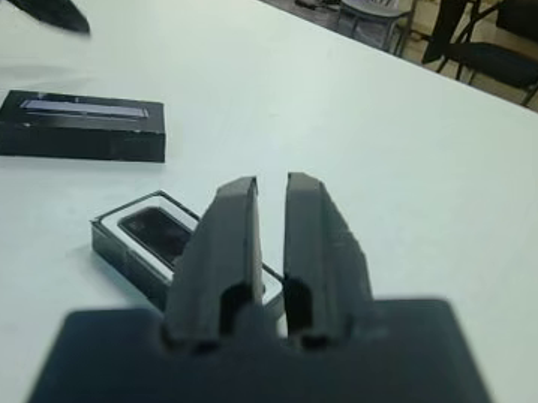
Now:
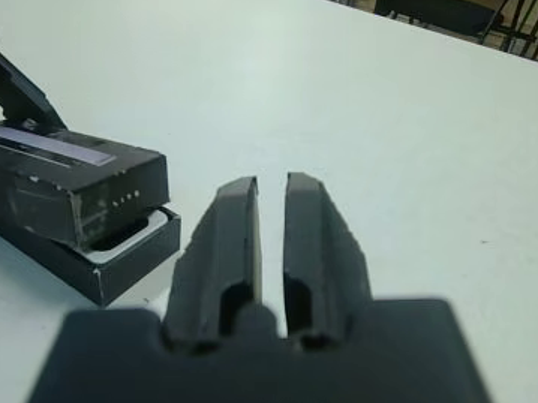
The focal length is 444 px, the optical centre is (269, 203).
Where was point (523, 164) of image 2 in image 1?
out of view
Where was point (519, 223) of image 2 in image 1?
out of view
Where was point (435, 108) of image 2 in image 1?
[509, 185]
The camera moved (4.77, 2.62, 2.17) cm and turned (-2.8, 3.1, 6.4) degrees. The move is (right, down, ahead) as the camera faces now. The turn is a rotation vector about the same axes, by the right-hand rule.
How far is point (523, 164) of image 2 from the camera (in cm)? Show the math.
Match in image 1: out of view, so can't triangulate
Depth ≈ 34.8 cm
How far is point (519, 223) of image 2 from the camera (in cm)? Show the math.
Match in image 1: out of view, so can't triangulate
Depth ≈ 27.8 cm
